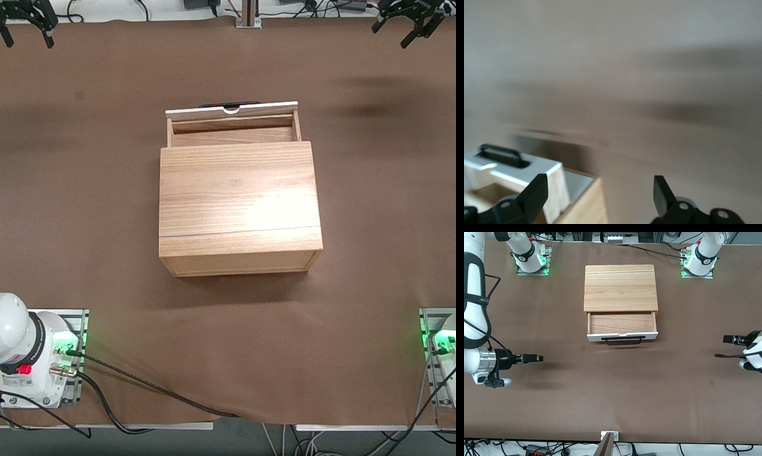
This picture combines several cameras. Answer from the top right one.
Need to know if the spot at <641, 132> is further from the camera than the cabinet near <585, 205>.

no

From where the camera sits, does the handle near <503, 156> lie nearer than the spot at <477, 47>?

yes

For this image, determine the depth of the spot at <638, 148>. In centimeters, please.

approximately 43 cm

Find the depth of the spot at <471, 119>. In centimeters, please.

approximately 79 cm

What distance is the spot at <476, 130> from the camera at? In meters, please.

approximately 0.80 m

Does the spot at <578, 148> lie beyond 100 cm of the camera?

no

